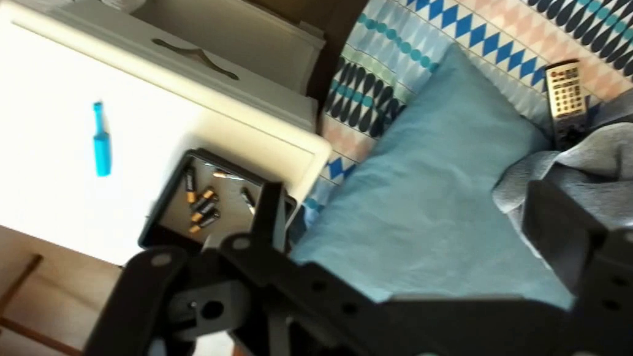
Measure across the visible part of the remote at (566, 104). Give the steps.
Real size ≈ 5.4 cm
Opposite edges: (550, 107), (585, 102)
Apparent size = √((585 - 550)² + (107 - 102)²) = 35 px
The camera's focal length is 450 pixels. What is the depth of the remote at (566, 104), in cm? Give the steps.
Depth = focal length · real size / apparent size = 450 · 5.4 / 35 = 69.4 cm
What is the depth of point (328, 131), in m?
0.731
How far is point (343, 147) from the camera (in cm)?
71.6
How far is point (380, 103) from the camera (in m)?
0.705
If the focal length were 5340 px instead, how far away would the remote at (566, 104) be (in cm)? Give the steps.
Depth = focal length · real size / apparent size = 5340 · 5.4 / 35 = 823.9 cm
